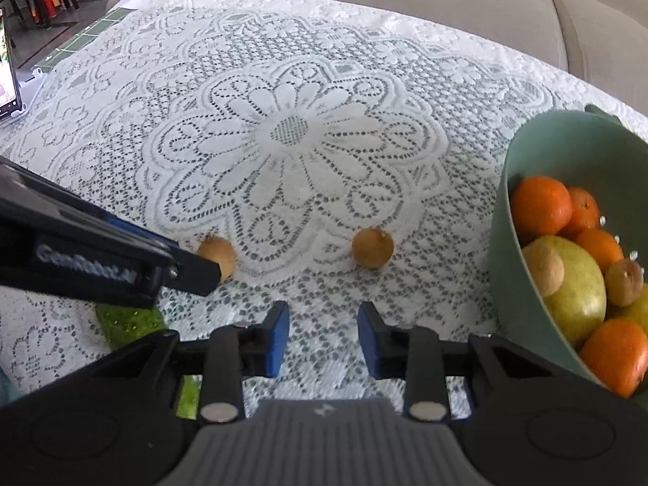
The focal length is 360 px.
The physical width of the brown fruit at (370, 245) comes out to 2.6 centimeters.
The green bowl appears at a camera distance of 20.3 centimeters.
